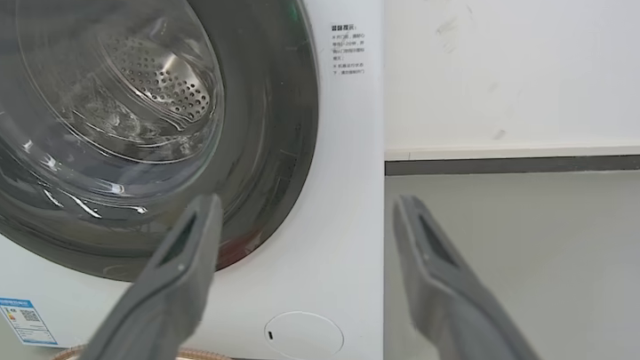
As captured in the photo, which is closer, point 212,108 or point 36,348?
point 212,108

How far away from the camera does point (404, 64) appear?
1010 millimetres

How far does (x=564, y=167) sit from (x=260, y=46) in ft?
3.22

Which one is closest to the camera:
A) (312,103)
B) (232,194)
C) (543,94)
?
(312,103)

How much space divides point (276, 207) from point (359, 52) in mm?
175

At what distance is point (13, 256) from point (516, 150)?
1053mm

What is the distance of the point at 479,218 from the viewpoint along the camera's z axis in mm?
988

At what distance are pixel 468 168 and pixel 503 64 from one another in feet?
0.88

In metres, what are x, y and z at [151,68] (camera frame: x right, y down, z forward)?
(-0.194, -0.129, 0.496)

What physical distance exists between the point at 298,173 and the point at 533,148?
846mm

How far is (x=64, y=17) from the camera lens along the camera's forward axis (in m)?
0.46

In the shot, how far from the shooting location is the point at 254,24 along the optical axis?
1.220 feet

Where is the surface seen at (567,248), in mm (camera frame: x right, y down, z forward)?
(489, 136, 887)

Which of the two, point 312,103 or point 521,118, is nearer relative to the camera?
point 312,103

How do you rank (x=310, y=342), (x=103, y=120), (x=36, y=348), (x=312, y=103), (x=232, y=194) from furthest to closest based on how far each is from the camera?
(x=36, y=348)
(x=310, y=342)
(x=103, y=120)
(x=232, y=194)
(x=312, y=103)

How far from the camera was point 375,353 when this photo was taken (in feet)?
2.11

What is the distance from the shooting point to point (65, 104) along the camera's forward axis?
21.08 inches

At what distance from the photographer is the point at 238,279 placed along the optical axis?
58.0 cm

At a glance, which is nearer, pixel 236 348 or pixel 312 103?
pixel 312 103

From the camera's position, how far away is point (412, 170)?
1149 millimetres

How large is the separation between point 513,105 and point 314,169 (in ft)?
2.42

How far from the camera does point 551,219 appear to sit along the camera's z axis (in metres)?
0.97

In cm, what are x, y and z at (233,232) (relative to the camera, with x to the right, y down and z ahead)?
(-9.7, 5.8, 48.2)
